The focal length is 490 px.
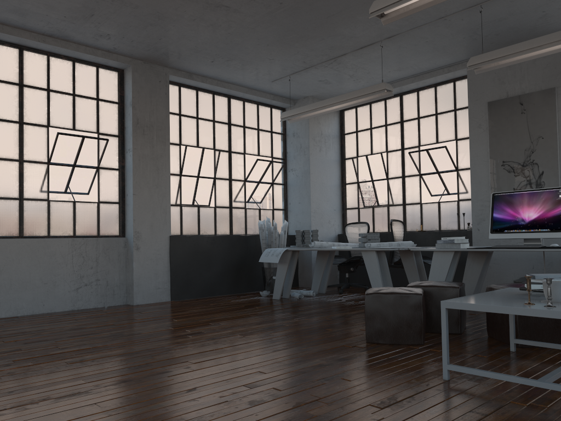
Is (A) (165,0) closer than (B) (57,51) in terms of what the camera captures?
Yes

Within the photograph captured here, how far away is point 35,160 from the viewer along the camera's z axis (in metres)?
5.83

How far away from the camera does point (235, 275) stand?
294 inches

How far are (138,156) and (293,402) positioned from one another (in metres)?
4.83

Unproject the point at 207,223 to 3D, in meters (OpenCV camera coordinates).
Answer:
(-1.13, -0.01, 7.48)

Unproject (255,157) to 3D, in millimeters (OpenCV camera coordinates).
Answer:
(-1171, -3118, 22805)

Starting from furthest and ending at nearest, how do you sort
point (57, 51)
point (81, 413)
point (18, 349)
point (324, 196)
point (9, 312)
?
1. point (324, 196)
2. point (57, 51)
3. point (9, 312)
4. point (18, 349)
5. point (81, 413)

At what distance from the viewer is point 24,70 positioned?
19.0ft

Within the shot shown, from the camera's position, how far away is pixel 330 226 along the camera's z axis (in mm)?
8534

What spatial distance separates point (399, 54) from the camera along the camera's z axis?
649 centimetres

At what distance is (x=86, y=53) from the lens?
603 centimetres

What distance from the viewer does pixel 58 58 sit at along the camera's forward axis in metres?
6.05

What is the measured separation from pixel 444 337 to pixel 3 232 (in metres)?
4.99

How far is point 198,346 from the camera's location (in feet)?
12.4

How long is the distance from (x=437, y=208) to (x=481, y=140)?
1.26 meters

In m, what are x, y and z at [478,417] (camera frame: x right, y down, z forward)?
(0.88, 0.86, 2.16)

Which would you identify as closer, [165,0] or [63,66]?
[165,0]

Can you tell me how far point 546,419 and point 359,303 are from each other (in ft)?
13.1

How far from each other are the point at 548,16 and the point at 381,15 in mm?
2762

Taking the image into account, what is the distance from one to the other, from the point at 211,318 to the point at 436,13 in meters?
4.11

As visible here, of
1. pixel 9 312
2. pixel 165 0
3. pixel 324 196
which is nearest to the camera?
pixel 165 0

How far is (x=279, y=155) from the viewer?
859cm

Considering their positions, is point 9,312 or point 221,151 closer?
point 9,312
